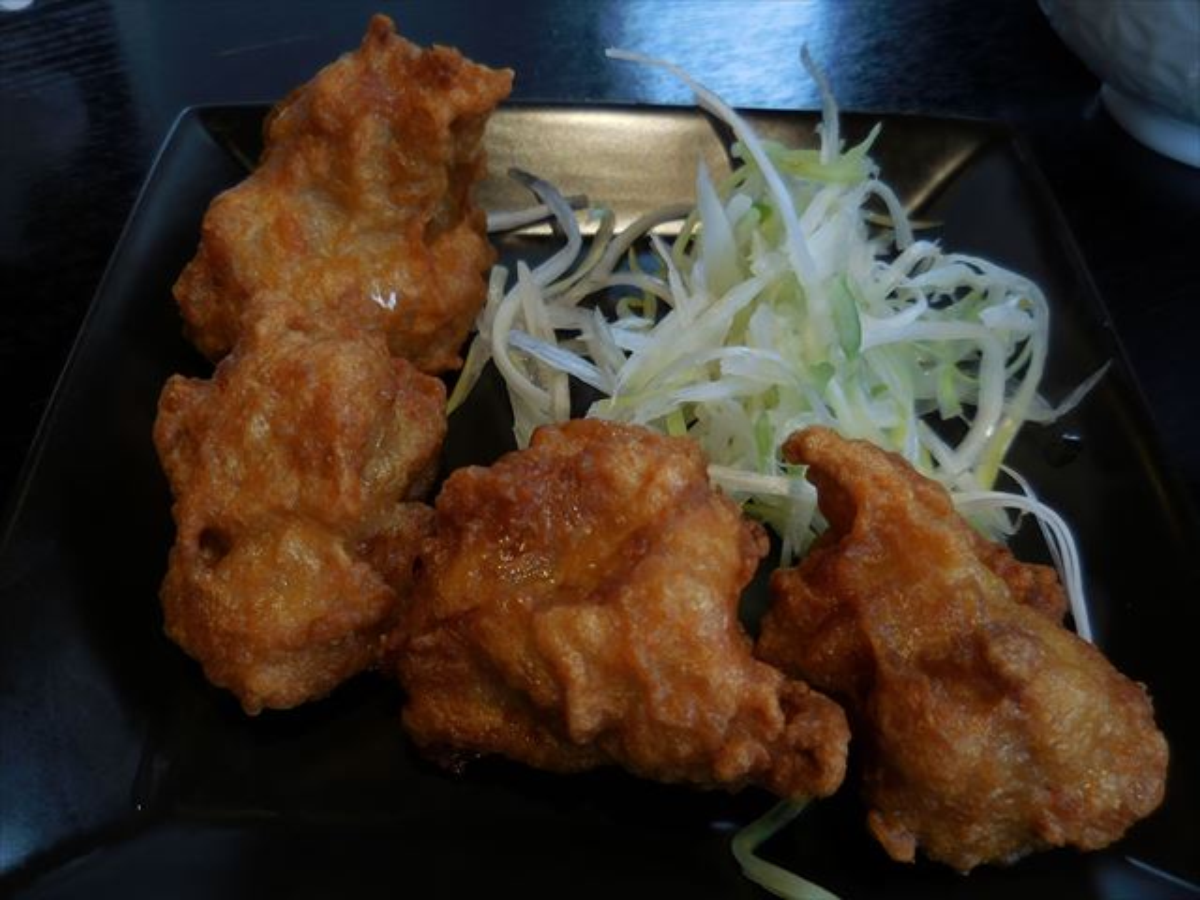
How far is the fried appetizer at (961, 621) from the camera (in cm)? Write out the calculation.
Opposite edges: (790, 436), (1104, 848)
Physical size ≈ 8.5 cm
Apparent size = sqrt((1104 - 790)^2 + (848 - 436)^2) = 518 px
Focal length ≈ 1140 px
Distance from the camera = focal length * physical size / apparent size = 1140 * 8.5 / 518 = 18.7 cm
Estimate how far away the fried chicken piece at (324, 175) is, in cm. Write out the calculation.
Opposite edges: (387, 18), (390, 346)
Physical size ≈ 6.8 cm
Apparent size = sqrt((390 - 387)^2 + (346 - 18)^2) = 328 px
Distance from the camera = focal length * physical size / apparent size = 1140 * 6.8 / 328 = 23.6 cm
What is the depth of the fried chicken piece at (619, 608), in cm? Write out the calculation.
Opposite edges: (401, 716), (846, 716)
Physical size ≈ 7.5 cm
Apparent size = 846 - 401 = 445 px
Distance from the camera = focal length * physical size / apparent size = 1140 * 7.5 / 445 = 19.2 cm
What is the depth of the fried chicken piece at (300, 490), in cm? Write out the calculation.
Opposite edges: (297, 320), (297, 707)
Physical size ≈ 7.0 cm
Apparent size = 707 - 320 = 387 px
Distance from the camera = focal length * physical size / apparent size = 1140 * 7.0 / 387 = 20.6 cm
